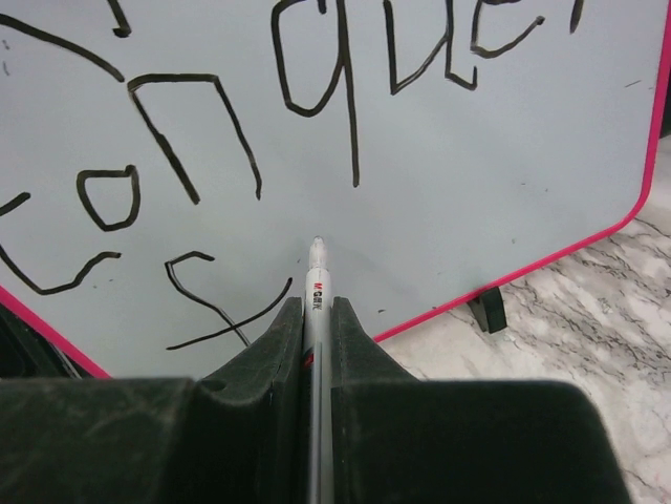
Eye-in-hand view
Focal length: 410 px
[INFO] the point at column 338, row 337 camera depth (cm): 10.6
[INFO] the point at column 607, row 106 or the point at column 249, row 131 in front: point at column 249, row 131
[INFO] the point at column 301, row 118 depth (from camera) (cm): 17.8
